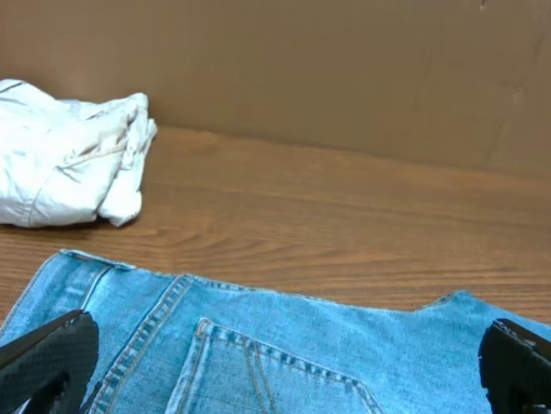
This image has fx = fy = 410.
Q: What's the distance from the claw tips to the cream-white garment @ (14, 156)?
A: about 15 inches
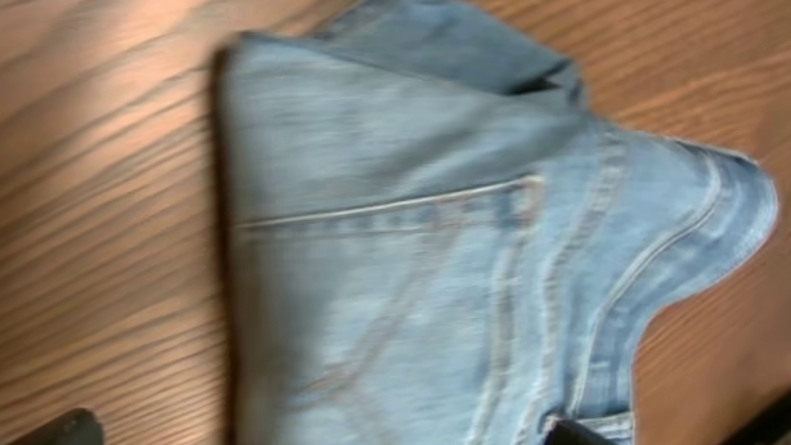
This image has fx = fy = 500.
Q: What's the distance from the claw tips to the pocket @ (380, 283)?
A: about 4 inches
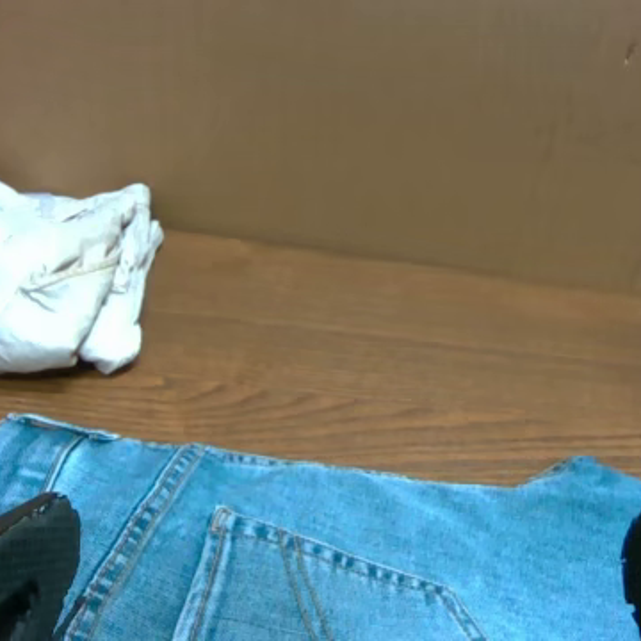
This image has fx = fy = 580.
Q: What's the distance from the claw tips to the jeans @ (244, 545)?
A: about 8 inches
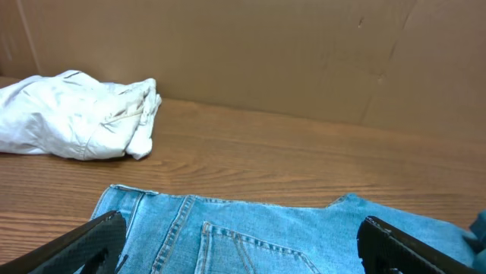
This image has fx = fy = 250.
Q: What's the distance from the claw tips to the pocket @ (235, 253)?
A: about 7 inches
